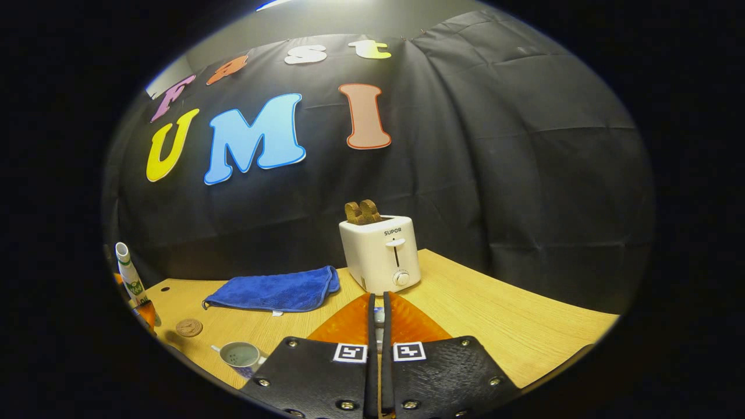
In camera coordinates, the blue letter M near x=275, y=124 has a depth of 47.6 centimetres.
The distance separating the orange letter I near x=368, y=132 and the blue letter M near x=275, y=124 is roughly 32.3 centimetres.
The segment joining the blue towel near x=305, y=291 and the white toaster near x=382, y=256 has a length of 18.5 centimetres.
